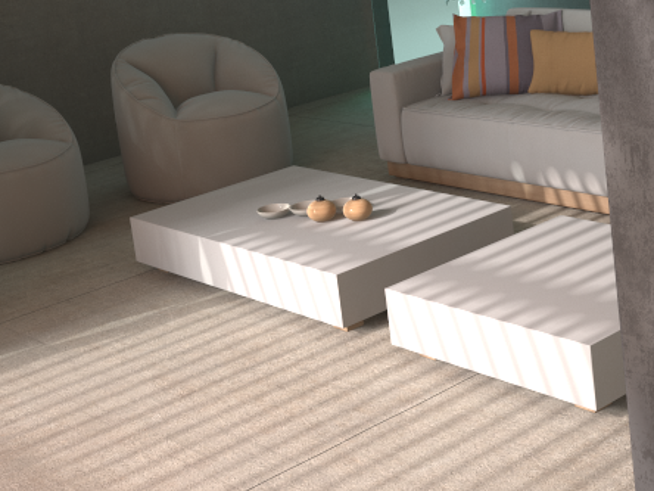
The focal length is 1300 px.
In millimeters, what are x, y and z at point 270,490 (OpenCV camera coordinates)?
(-154, 670, 3776)

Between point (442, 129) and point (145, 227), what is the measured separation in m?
1.55

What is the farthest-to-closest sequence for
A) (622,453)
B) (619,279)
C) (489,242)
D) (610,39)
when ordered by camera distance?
(489,242), (622,453), (619,279), (610,39)

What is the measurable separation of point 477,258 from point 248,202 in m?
1.44

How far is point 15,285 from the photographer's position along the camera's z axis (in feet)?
19.3

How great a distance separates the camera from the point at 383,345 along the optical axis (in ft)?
15.3

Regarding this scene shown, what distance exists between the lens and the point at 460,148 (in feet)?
20.5

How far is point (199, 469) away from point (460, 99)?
3046mm

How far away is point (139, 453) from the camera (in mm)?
4119

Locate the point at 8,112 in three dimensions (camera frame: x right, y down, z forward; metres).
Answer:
(-1.61, -0.67, 6.64)

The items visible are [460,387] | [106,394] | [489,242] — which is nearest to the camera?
[460,387]

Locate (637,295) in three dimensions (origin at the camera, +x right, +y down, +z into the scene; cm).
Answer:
(32, 5, 134)

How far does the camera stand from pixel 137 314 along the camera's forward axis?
5308 mm

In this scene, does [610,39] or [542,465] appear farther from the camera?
[542,465]

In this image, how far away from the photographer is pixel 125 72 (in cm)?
695

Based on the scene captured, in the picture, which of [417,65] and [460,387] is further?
[417,65]

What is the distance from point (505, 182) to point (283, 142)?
4.64 ft

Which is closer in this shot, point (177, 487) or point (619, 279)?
point (619, 279)

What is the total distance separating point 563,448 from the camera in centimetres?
375

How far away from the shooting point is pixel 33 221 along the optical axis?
20.4ft

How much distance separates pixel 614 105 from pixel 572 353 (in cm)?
262

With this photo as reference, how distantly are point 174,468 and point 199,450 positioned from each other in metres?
0.11

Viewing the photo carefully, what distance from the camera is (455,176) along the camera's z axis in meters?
6.38
